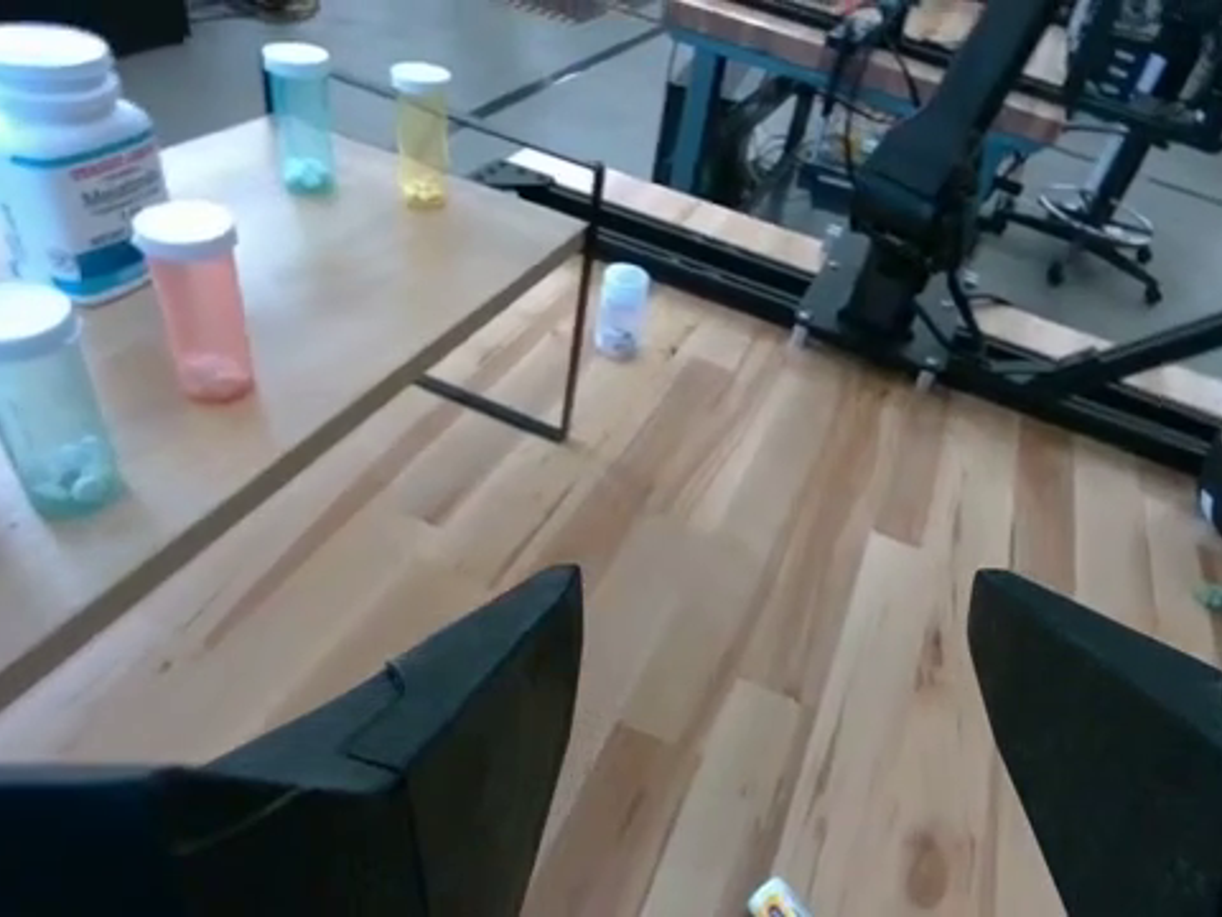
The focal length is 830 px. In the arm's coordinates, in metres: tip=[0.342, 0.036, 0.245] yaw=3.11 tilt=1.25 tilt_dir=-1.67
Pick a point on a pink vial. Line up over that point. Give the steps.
Pink vial: at (199, 301)
Going straight down, the gripper lands: below the image
Gap right in the image ~ -0.162 m
Gap up in the image ~ 0.157 m
Image right, in the arm's axes = (cos(yaw), sin(yaw)) = (cos(3.11), sin(3.11)) = (-1.000, 0.032)
Image up, in the arm's axes = (-sin(yaw), cos(yaw)) = (-0.032, -1.000)
Move = gap right * image right + gap up * image up = -0.162 * (-1.000, 0.032) + 0.157 * (-0.032, -1.000) = (0.157, -0.162) m
Target = tip + move = (0.342, 0.036) + (0.157, -0.162) = (0.499, -0.126) m
Length of the move = sqrt(0.157**2 + (-0.162)**2) = 0.226 m
Lined up to begin with (within 0.02 m)? 0.226 >= 0.02, so no
